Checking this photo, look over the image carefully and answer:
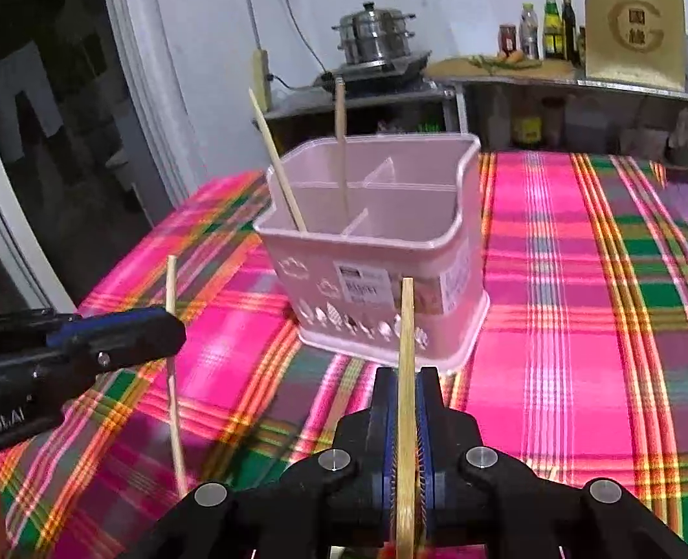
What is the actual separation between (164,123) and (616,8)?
135.2 cm

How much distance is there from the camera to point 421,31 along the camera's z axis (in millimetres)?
1329

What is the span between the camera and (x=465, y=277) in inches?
9.89

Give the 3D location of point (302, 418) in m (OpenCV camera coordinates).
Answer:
(-0.031, 0.098, 0.271)

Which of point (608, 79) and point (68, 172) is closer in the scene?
point (608, 79)

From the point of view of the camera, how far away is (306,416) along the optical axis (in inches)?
10.67

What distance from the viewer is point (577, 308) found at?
278 millimetres

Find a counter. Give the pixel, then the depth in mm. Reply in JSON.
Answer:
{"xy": [600, 83], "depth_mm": 797}

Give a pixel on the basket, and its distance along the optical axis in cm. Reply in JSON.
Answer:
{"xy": [378, 260], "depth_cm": 23.3}

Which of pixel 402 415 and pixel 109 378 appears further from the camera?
pixel 109 378

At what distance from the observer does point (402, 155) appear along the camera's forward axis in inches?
11.16

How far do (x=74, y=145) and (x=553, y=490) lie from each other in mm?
3370

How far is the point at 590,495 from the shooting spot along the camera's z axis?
2.28 inches

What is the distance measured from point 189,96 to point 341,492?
1306 mm

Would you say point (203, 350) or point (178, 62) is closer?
point (203, 350)

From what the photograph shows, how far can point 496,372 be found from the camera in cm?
25.6

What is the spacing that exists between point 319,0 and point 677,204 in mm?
1599

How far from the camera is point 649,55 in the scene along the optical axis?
685 millimetres

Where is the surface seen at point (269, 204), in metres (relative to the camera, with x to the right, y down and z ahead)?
(-0.113, -0.111, 0.584)
